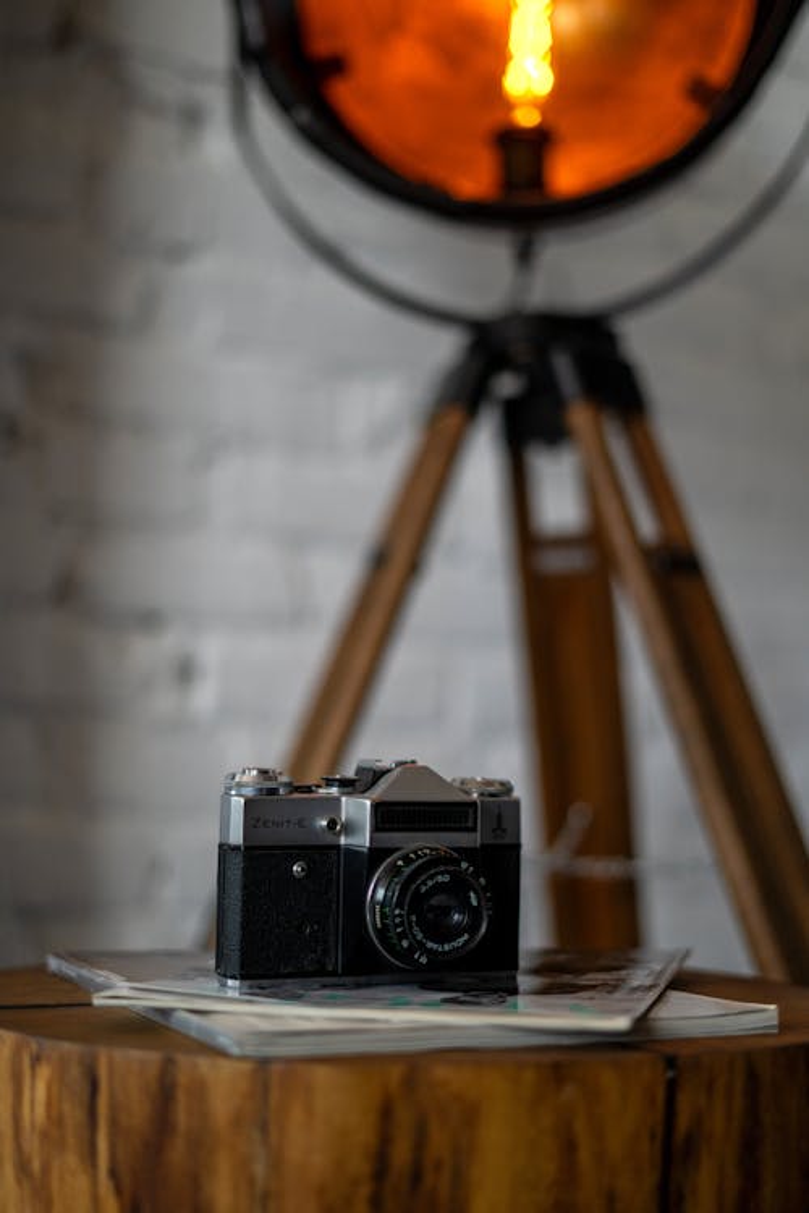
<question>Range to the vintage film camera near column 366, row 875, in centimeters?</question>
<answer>That's 117.2 cm.</answer>
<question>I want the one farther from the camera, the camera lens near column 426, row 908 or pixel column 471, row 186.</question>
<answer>My answer is pixel column 471, row 186.</answer>
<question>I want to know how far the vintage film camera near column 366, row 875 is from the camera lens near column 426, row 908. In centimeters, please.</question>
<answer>Straight line: 3.2 cm.</answer>
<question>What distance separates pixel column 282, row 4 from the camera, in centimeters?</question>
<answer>Somewhere near 146.8 cm.</answer>
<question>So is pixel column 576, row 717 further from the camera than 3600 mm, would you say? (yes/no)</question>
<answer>No</answer>
